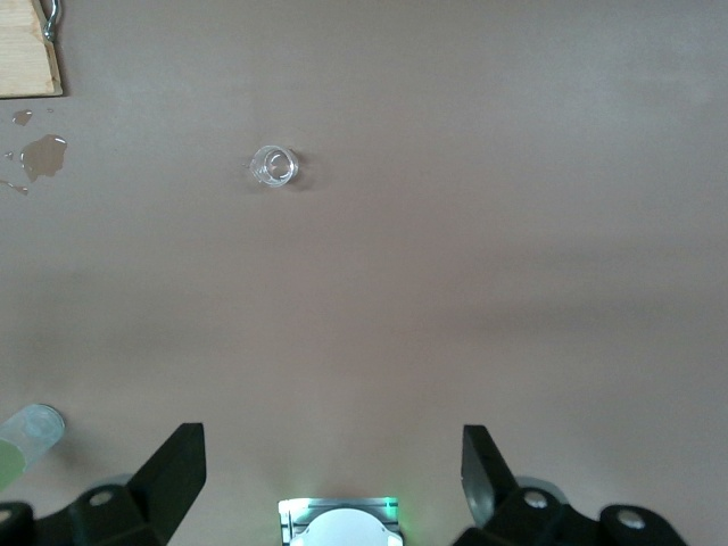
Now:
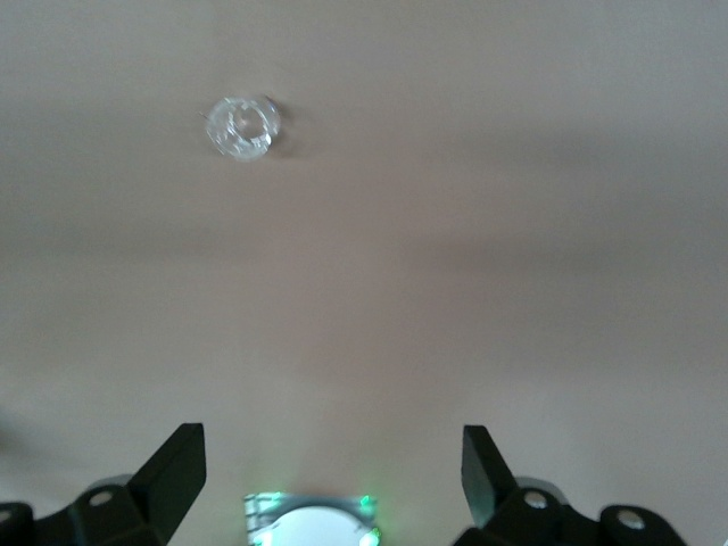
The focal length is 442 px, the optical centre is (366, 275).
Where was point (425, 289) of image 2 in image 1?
[419, 284]
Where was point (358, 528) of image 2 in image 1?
[383, 531]
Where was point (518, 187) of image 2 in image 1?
[478, 196]
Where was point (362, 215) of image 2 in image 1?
[364, 227]
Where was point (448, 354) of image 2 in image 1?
[445, 342]
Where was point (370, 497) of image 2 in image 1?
[393, 499]
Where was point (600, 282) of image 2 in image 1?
[557, 268]
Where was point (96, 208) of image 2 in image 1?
[167, 237]
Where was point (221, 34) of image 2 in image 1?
[260, 107]
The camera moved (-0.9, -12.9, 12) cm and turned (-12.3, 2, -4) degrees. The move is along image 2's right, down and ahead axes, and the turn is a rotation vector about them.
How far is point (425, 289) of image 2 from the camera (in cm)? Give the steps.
In image 1: (419, 284)
Lens distortion: small
Corrected for the turn = (419, 284) rotated by (12.3, -2, 4) degrees = (407, 191)
Disparity in y = 191 - 289 = -98 px
Pixels from centre = 191 - 275 = -84 px
Depth = (focal length × move down - pixels from centre × move ahead) / disparity = (442 × (-12.9) - (-84) × 12) / (-98) = (-5701.8 - (-1008)) / (-98) = -4693.8 / (-98) = 47.9 cm
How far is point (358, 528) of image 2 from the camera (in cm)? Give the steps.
In image 1: (383, 531)
Lens distortion: small
Corrected for the turn = (383, 531) rotated by (12.3, -2, 4) degrees = (354, 417)
Disparity in y = 417 - 528 = -111 px
Pixels from centre = 417 - 275 = 142 px
Depth = (focal length × move down - pixels from centre × move ahead) / disparity = (442 × (-12.9) - 142 × 12) / (-111) = (-5701.8 - 1704) / (-111) = -7405.8 / (-111) = 66.7 cm
